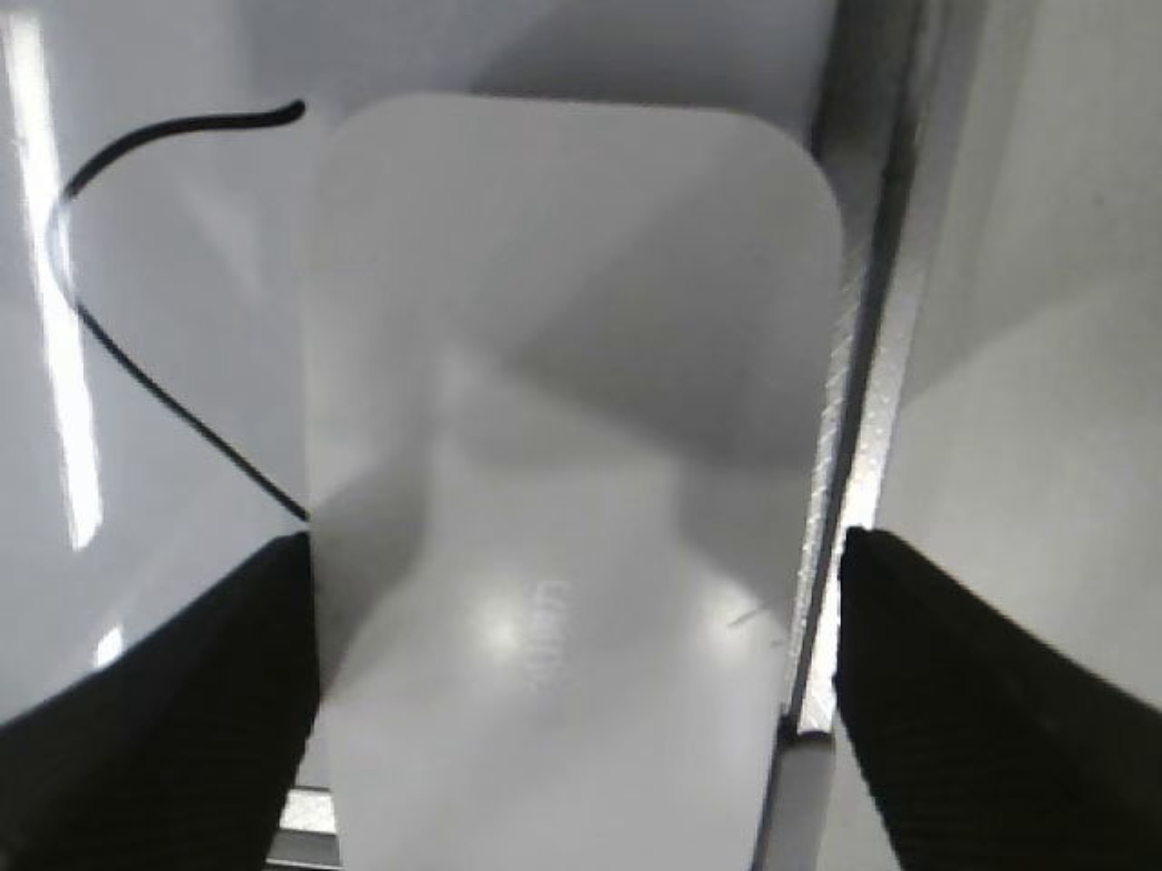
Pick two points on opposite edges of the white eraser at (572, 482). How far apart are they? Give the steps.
Real span ≈ 6.0 cm
Endpoints: (309, 482), (807, 482)
Span in pixels = 807 - 309 = 498 px
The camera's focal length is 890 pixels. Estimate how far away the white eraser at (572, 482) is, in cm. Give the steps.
Depth = focal length × real span / span in pixels = 890 × 6.0 / 498 = 10.7 cm
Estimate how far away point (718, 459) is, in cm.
10.4
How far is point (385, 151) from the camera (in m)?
0.099
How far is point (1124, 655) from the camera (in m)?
0.159
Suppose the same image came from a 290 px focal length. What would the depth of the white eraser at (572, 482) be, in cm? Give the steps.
Depth = focal length × real span / span in pixels = 290 × 6.0 / 498 = 3.5 cm
